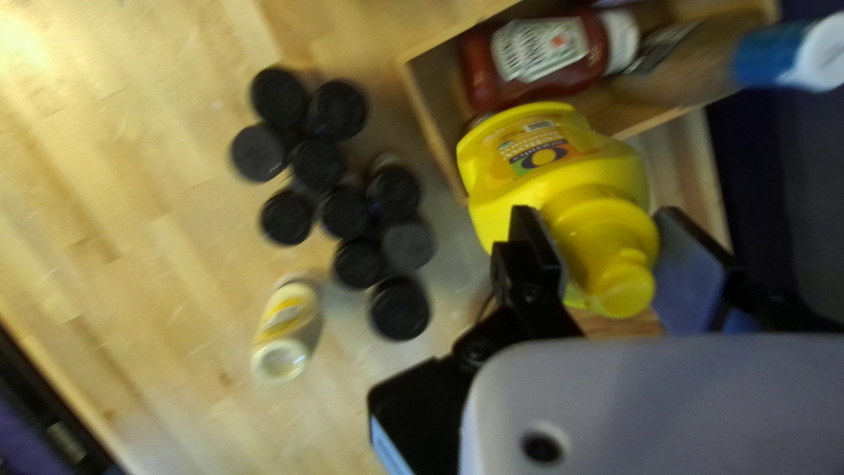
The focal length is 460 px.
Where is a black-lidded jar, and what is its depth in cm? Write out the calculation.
Location: (288, 210)
Edges: (262, 207), (310, 229)
Size in pixels = √((310 - 262)² + (229 - 207)²) = 53 px
Physical size ≈ 4.2 cm
Distance = focal length · physical size / size in pixels = 460 · 4.2 / 53 = 36.5 cm
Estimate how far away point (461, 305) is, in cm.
54.0
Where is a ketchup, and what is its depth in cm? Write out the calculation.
Location: (534, 60)
Edges: (463, 72), (637, 43)
Size in pixels = √((637 - 463)² + (72 - 43)²) = 176 px
Physical size ≈ 15.4 cm
Distance = focal length · physical size / size in pixels = 460 · 15.4 / 176 = 40.2 cm
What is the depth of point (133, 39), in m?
0.419
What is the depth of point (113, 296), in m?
0.491
